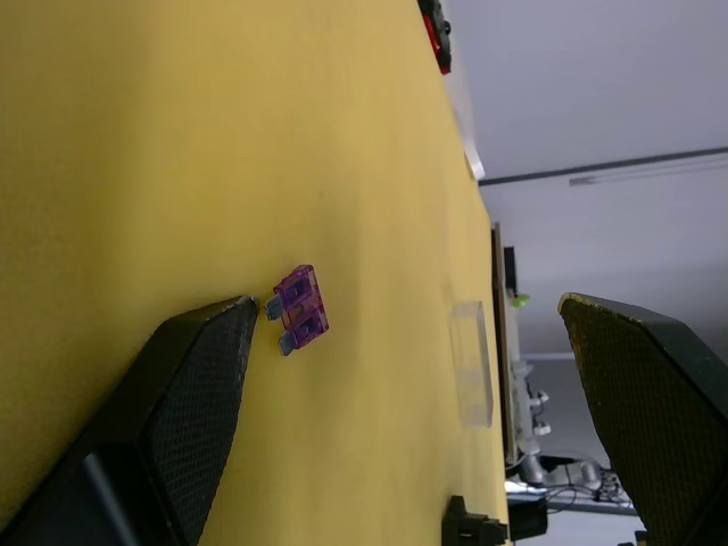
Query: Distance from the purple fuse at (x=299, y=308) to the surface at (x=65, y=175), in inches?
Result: Around 2.4 inches.
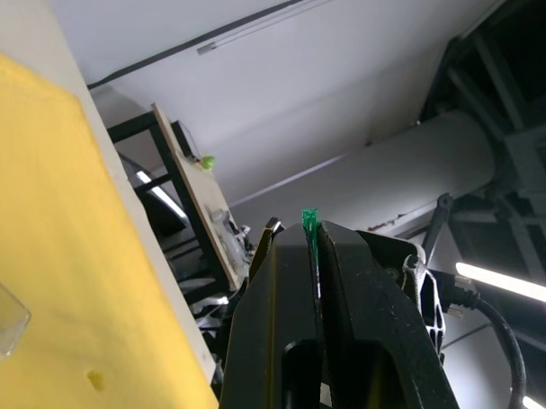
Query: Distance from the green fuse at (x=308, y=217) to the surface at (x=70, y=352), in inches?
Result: Around 10.5 inches.
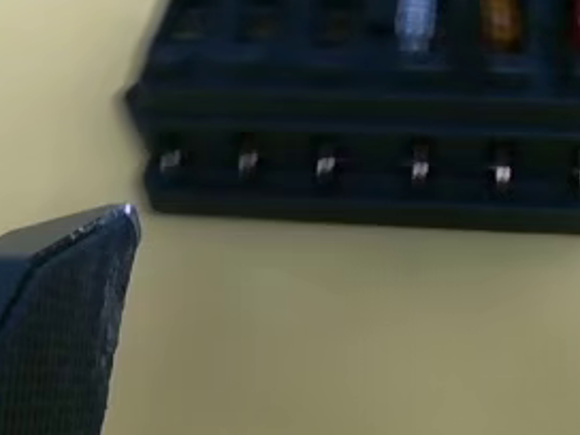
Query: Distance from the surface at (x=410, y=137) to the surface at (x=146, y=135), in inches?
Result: Around 2.1 inches.
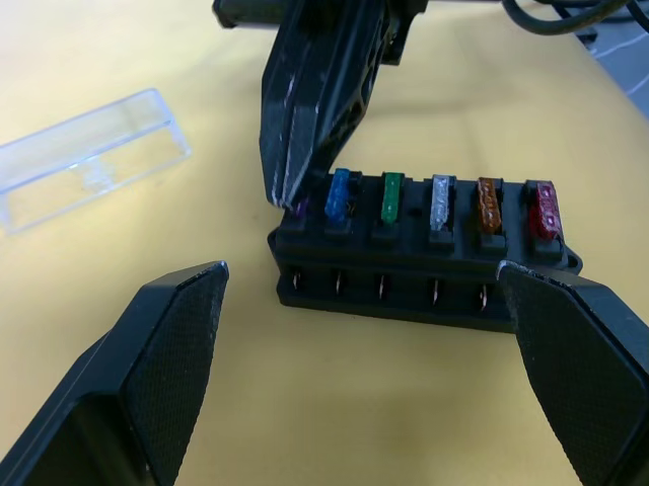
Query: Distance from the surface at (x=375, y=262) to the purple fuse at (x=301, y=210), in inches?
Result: Around 1.2 inches.
